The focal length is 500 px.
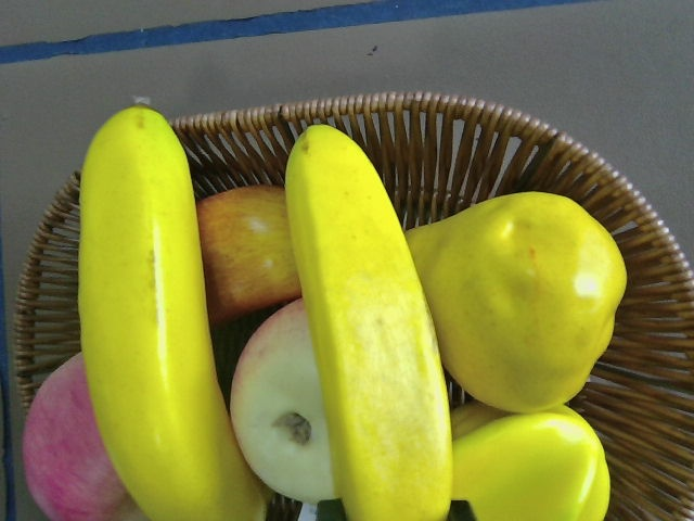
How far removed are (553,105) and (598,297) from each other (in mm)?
107

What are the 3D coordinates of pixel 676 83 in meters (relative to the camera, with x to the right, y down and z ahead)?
(0.134, -0.072, 0.204)

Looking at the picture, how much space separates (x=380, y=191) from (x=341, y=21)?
4.53 inches

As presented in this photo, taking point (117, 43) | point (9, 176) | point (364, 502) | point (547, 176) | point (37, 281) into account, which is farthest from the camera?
point (9, 176)

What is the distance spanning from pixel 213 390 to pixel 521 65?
18.6cm

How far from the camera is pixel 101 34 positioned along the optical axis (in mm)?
280

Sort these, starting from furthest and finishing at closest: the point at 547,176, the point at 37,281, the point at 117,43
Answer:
the point at 117,43 → the point at 37,281 → the point at 547,176

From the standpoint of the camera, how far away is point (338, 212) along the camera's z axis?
161mm

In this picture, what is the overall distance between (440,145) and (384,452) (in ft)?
0.40

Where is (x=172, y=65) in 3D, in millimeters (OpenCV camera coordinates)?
(-94, -104, 269)

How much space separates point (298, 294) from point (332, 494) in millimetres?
77

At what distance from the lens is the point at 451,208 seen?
226mm

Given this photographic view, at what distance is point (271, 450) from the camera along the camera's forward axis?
0.597 feet

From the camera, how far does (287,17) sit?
24.9cm

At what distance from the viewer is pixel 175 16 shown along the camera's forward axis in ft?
0.88

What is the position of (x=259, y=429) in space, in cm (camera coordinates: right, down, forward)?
(-3.2, 6.2, 18.2)

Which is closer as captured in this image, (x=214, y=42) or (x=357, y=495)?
(x=357, y=495)

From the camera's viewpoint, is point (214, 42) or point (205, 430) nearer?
point (205, 430)

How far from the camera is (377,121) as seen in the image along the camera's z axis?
0.665 ft

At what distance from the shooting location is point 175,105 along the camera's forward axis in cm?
27.1

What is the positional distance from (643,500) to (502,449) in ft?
0.21

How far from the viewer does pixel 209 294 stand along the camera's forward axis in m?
0.20

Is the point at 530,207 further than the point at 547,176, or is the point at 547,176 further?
the point at 547,176
